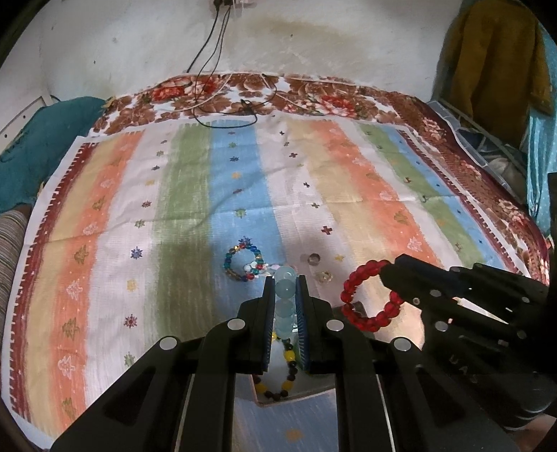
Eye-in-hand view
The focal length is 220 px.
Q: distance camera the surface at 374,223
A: ~403 mm
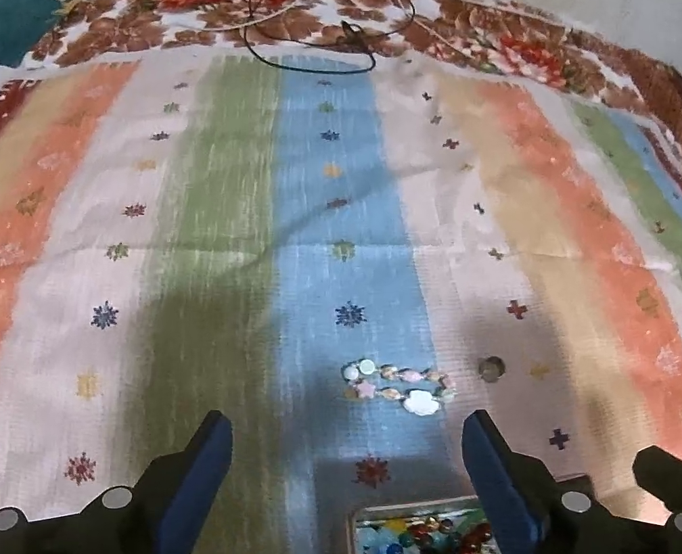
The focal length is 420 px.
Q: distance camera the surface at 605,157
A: ~545 mm
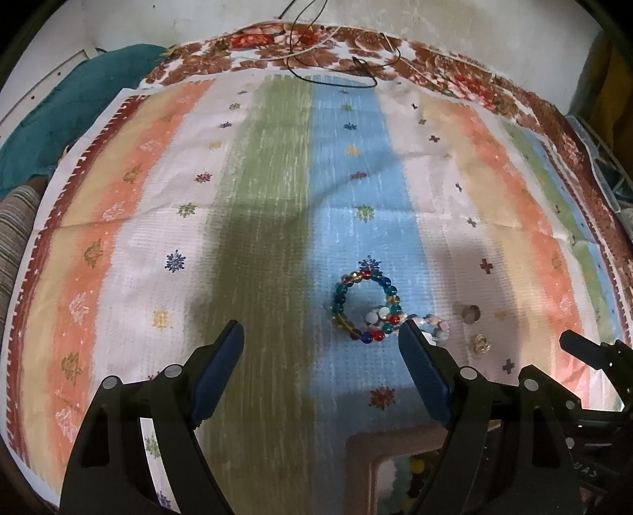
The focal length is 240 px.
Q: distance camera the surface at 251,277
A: ~206 mm
